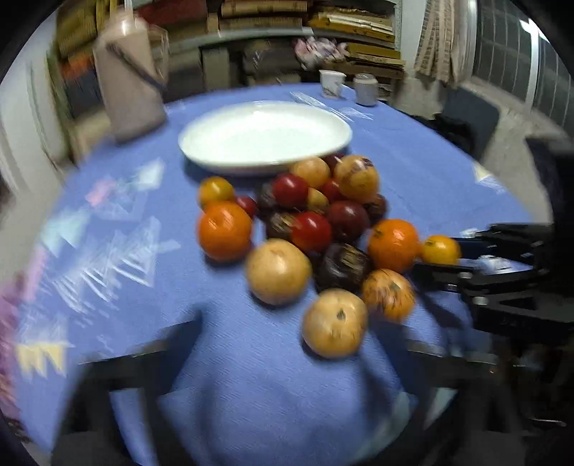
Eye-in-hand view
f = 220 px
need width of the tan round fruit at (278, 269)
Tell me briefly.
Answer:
4.3 cm, roughly.
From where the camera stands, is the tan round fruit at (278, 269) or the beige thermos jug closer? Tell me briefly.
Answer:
The tan round fruit, I think.
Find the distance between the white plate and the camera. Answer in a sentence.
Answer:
It's 32.8 cm away.
